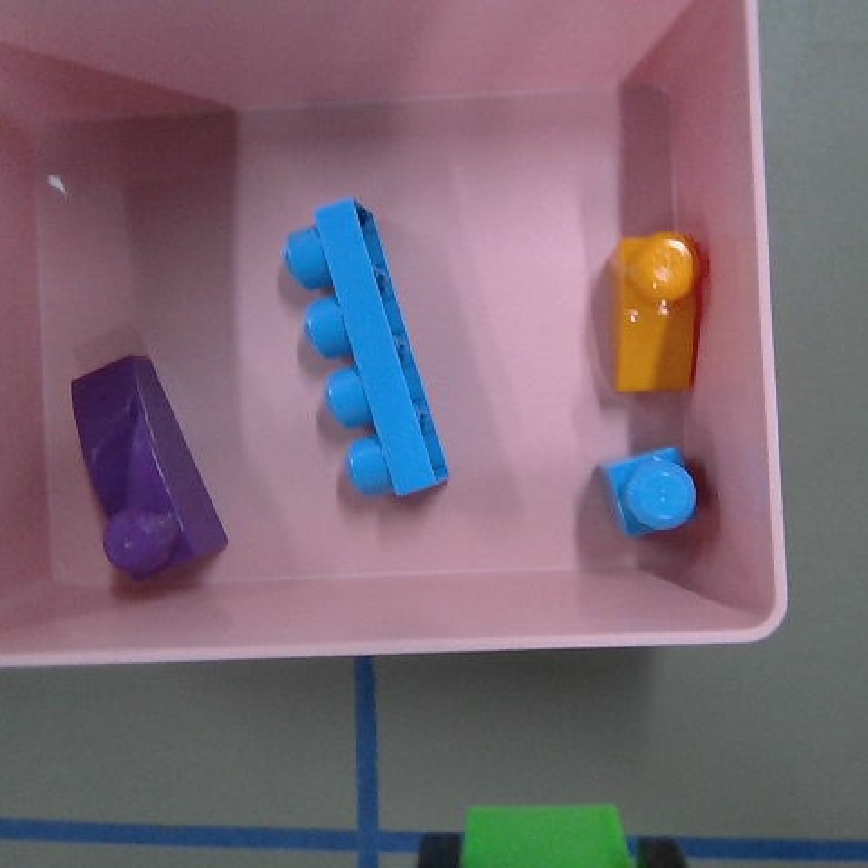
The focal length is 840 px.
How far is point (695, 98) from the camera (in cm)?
34.9
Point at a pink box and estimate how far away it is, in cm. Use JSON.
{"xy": [335, 637], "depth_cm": 29.7}
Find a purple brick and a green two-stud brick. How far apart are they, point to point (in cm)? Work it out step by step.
Purple brick: at (143, 462), depth ≈ 36.1 cm
Green two-stud brick: at (541, 836), depth ≈ 15.8 cm
Offset in the image plane ≈ 16.9 cm
Depth offset = 36.1 - 15.8 = 20.3 cm
Distance = √(offset in the image plane² + depth offset²) = √(16.9² + 20.3²) = 26.4 cm
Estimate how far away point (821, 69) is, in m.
0.388
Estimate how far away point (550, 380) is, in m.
0.389
